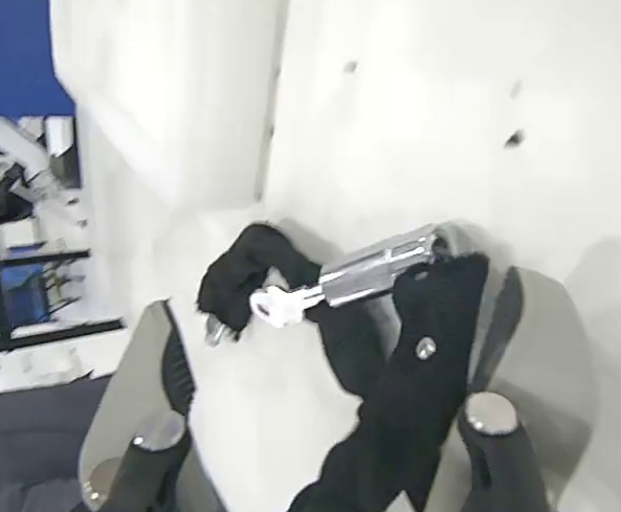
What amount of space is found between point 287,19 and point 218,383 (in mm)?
250

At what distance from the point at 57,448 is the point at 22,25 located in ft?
4.87

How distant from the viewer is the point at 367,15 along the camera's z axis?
0.18 meters

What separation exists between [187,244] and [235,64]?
0.18 meters

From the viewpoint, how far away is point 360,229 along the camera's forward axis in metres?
0.20

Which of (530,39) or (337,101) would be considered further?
(337,101)

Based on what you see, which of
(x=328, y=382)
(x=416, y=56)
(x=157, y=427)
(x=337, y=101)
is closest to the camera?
(x=157, y=427)

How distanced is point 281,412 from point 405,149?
175mm

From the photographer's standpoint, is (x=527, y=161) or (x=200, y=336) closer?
(x=527, y=161)

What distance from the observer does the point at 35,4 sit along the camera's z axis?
1.70 metres

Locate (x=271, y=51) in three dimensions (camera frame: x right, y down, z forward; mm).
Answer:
(-18, -91, 231)

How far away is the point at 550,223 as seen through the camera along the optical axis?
12.9cm

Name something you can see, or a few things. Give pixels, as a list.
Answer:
- lock (367, 440)
- key (274, 305)
- bright metal cylinder (380, 265)

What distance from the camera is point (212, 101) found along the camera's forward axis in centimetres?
23.0

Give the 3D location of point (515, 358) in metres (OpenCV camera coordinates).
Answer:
(0.040, 0.020, 0.094)

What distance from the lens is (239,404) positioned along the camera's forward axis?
33.8cm

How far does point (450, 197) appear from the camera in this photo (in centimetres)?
15.8

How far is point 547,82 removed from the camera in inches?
4.94
